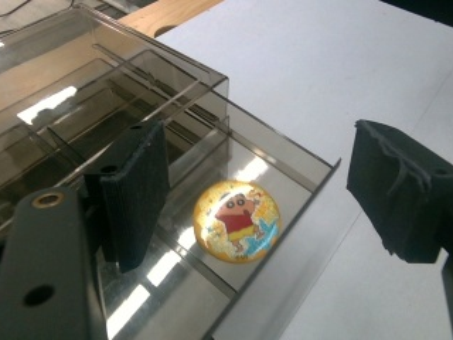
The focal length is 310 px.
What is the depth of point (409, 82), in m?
0.343
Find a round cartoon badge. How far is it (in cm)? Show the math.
Location: (235, 211)
Edge pixels: (194, 221), (279, 221)
Span in pixels = 279 - 194 = 85 px
Actual span ~ 4.2 cm
Distance = focal length * actual span / span in pixels = 310 * 4.2 / 85 = 15.3 cm
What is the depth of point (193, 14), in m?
0.426
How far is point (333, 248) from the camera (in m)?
0.224
